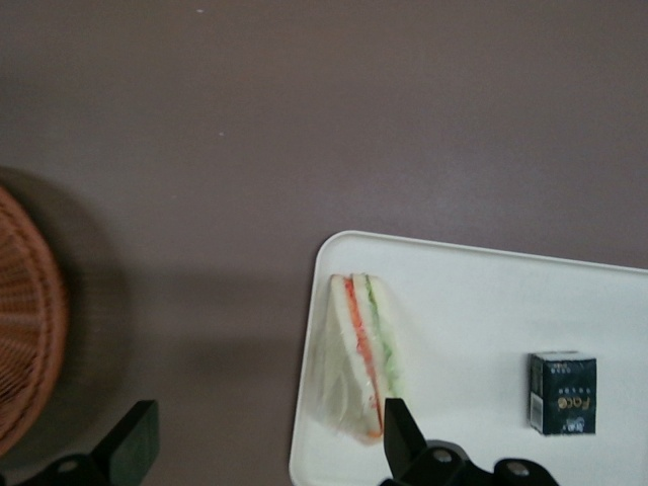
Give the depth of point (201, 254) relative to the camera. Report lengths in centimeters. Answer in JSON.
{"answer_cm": 38.3}
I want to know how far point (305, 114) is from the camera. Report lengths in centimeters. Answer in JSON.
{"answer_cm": 38.2}
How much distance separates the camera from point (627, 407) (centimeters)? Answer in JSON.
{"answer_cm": 39.4}
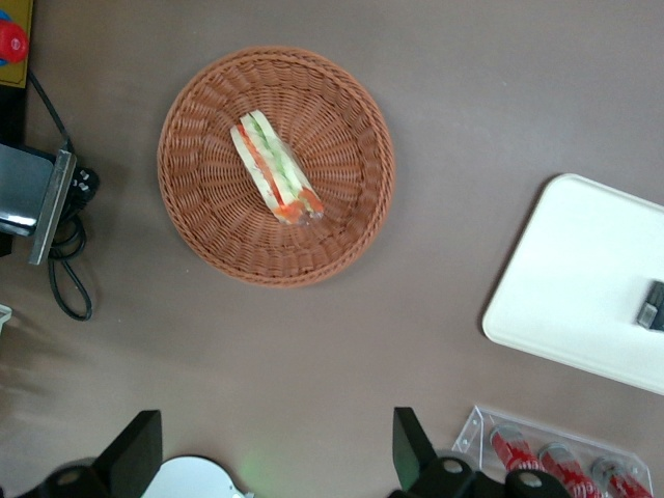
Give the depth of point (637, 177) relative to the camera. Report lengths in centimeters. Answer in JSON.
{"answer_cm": 55.5}
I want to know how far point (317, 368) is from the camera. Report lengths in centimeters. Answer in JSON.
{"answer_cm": 63.7}
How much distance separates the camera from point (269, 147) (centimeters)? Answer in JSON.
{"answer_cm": 46.5}
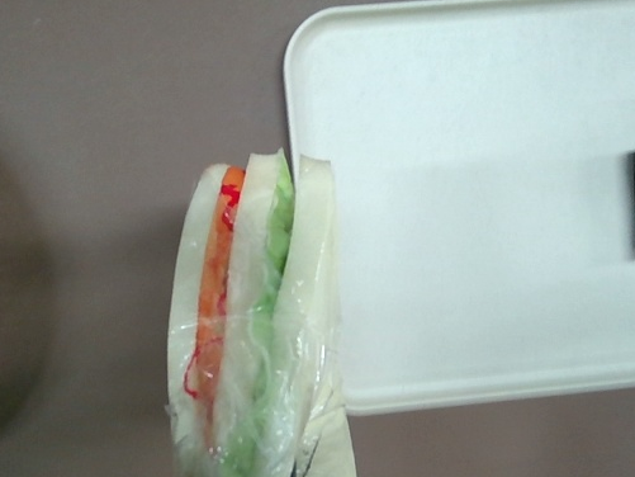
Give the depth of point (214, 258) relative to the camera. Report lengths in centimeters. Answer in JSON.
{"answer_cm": 15.3}
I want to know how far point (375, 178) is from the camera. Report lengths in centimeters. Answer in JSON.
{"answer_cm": 32.5}
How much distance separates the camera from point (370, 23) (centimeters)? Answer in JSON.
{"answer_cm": 30.8}
